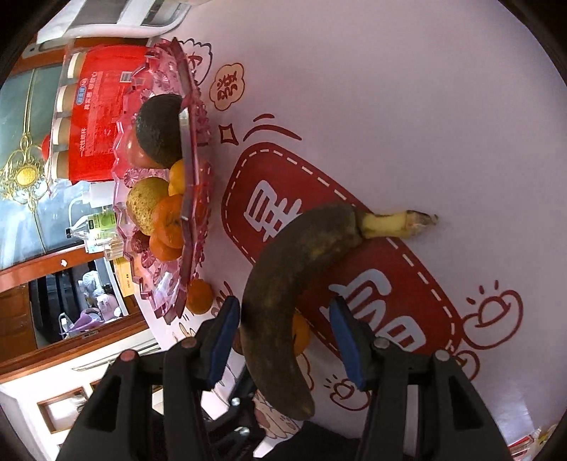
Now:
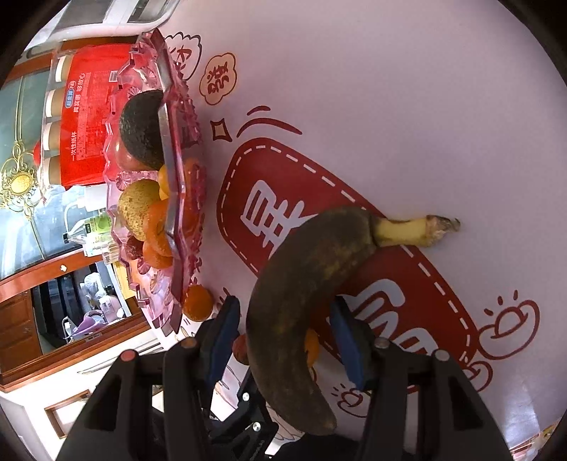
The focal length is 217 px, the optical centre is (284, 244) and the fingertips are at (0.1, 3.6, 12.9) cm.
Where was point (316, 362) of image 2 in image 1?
[307, 350]
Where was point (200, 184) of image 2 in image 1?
[210, 181]
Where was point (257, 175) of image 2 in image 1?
[260, 176]
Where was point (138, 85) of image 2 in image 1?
[150, 87]
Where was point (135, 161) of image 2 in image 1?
[147, 159]
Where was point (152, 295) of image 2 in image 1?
[154, 288]
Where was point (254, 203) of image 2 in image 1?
[256, 201]
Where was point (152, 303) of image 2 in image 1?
[154, 296]
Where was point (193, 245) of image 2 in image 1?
[201, 235]
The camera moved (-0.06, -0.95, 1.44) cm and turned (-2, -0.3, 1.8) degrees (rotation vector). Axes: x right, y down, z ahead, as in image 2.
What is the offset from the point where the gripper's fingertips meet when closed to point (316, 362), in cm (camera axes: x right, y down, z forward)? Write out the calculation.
Match in image 1: (307, 350)
Lens distortion: too large to triangulate
Estimated depth ≈ 15.2 cm
Right of the camera ≈ 2.6 cm
Down from the camera ≈ 9.4 cm
From the fingertips = (right, down, depth) - fingertips = (2.6, 9.4, 15.2) - (0.1, 3.6, 12.9) = (2.5, 5.8, 2.3) cm
Between the fingers? no
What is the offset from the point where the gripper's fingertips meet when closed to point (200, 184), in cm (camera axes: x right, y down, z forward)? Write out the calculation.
Match in image 1: (210, 181)
Lens distortion: small
With the camera's turn undone = (210, 181) rotated by (2, 0.3, -1.8) degrees = (208, 175)
Parallax in y = 175 - 184 = -9 px, too small to triangulate
Estimated depth ≈ 11.7 cm
Right of the camera ≈ -4.9 cm
Down from the camera ≈ -3.5 cm
From the fingertips = (right, down, depth) - fingertips = (-4.9, -3.5, 11.7) - (0.1, 3.6, 12.9) = (-5.0, -7.1, -1.2) cm
Between the fingers? no
